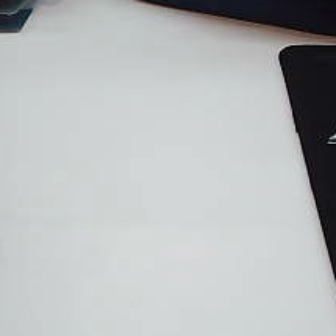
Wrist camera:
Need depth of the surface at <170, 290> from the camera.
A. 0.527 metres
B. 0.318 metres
B
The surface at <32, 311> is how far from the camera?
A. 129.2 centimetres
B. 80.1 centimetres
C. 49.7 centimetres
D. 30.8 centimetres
D
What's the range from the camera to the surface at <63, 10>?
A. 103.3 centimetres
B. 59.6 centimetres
B
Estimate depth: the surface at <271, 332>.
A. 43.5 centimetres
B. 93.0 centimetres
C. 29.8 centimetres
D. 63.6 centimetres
C
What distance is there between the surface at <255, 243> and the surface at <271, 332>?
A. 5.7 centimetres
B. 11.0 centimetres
A
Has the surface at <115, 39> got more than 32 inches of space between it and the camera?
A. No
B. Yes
A
